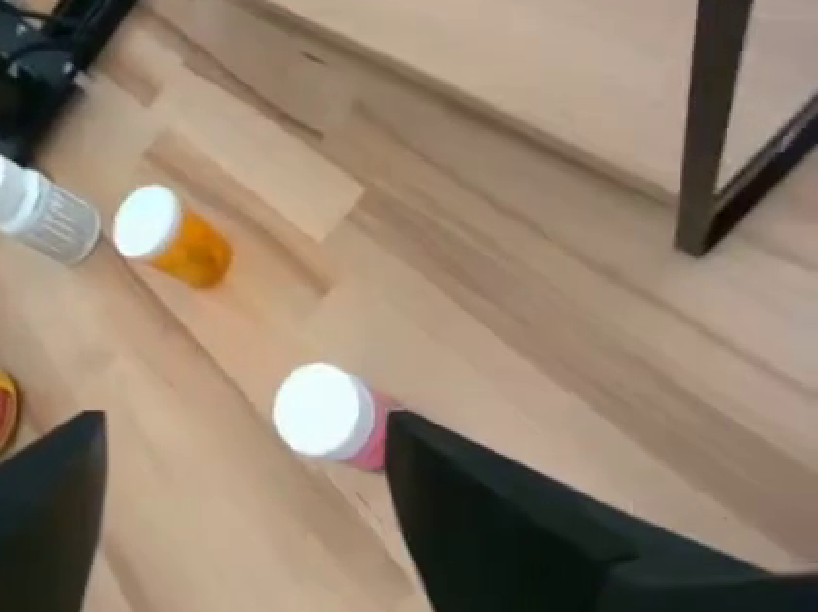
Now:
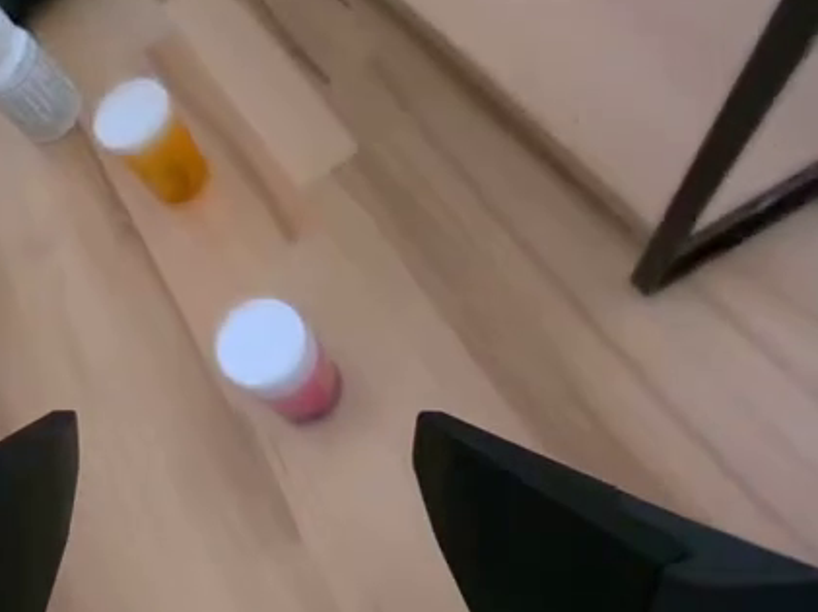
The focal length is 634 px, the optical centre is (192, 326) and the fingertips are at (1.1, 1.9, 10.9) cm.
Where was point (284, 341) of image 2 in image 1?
[338, 402]
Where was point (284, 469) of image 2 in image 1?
[381, 523]
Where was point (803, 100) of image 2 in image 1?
[774, 32]
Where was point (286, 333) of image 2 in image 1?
[338, 393]
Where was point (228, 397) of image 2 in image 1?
[306, 464]
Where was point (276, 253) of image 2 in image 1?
[314, 307]
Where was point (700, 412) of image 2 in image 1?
[798, 364]
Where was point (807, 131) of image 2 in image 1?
[800, 60]
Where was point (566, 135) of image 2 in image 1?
[562, 130]
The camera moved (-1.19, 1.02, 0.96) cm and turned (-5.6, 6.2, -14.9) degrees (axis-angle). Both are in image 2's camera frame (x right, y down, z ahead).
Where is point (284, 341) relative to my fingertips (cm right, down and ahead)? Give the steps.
In image 1: (338, 402)
Lens distortion: small
Without the rotation = (338, 402) rotated by (5.6, -6.2, 14.9) degrees = (251, 365)
Parallax in x = 251 - 284 = -33 px
Pixels from centre = 251 - 192 = 59 px
Depth = (focal length × move right - pixels from centre × move ahead) / parallax = (634 × (-1.19) - 59 × 0.96) / (-33) = (-754.46 - 56.64) / (-33) = -811.1 / (-33) = 24.6 cm
Right of the camera = (x - centre x) × depth / focal length = (284 - 192) × 24.6 / 634 = 3.6 cm
Down from the camera = (y - centre y) × depth / focal length = (341 - 326) × 24.6 / 634 = 0.6 cm
Offset = (right, down, depth) - fingertips = (3.6, 0.6, 24.6) - (1.1, 1.9, 10.9) = (2.5, -1.3, 13.7) cm
Is that point where the fingertips would close? no
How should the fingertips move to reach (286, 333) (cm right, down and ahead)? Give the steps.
In image 1: (338, 393)
Lens distortion: small
Without the rotation = (338, 393) rotated by (5.6, -6.2, 14.9) degrees = (254, 356)
Parallax in x = 254 - 286 = -32 px
Pixels from centre = 254 - 192 = 62 px
Depth = (focal length × move right - pixels from centre × move ahead) / parallax = (634 × (-1.19) - 62 × 0.96) / (-32) = (-754.46 - 59.52) / (-32) = -813.98 / (-32) = 25.4 cm
Right of the camera = (x - centre x) × depth / focal length = (286 - 192) × 25.4 / 634 = 3.8 cm
Down from the camera = (y - centre y) × depth / focal length = (333 - 326) × 25.4 / 634 = 0.3 cm
Offset = (right, down, depth) - fingertips = (3.8, 0.3, 25.4) - (1.1, 1.9, 10.9) = (2.7, -1.6, 14.5) cm
Is that point where the fingertips would close? no
